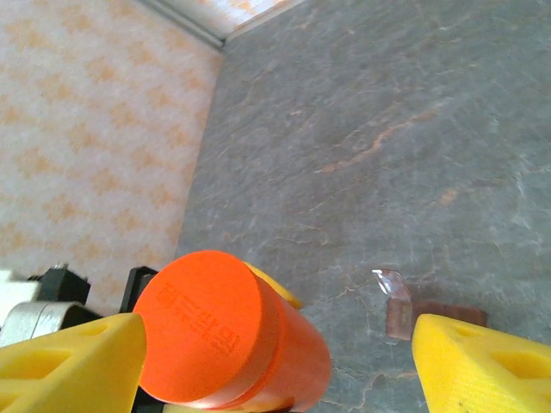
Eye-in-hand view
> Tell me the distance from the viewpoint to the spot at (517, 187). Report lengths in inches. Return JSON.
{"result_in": 11.6}
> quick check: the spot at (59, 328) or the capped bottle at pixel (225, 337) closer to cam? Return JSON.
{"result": "capped bottle at pixel (225, 337)"}
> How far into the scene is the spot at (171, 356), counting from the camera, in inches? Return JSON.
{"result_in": 4.2}
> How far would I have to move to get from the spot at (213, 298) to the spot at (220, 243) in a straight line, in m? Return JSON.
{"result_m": 0.501}
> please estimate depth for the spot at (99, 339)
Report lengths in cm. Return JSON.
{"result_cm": 7.4}
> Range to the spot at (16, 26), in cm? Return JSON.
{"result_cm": 58.2}
